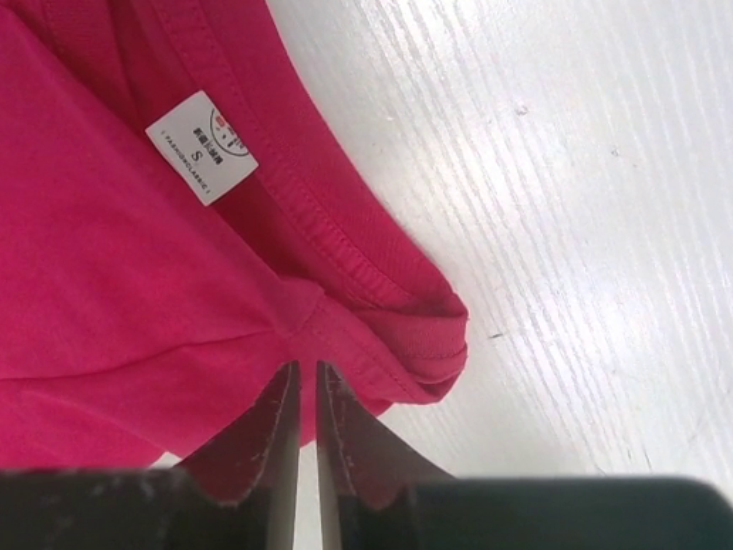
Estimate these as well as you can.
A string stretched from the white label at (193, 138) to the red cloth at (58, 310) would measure 0.09 metres.
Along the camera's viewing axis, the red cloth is 0.19 metres out.
